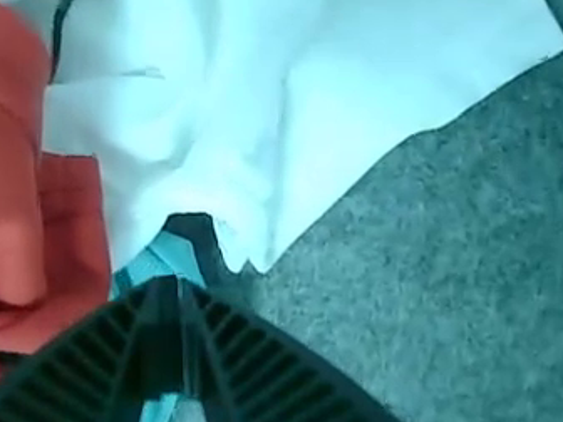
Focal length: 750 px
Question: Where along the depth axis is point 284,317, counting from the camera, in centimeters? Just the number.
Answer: 21.0

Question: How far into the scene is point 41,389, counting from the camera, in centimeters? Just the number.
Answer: 9.8

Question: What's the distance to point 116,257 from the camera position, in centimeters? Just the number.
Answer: 17.2

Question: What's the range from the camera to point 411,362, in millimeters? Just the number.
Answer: 216

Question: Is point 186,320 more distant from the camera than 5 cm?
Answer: Yes.

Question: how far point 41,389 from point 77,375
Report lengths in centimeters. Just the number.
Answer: 0.6

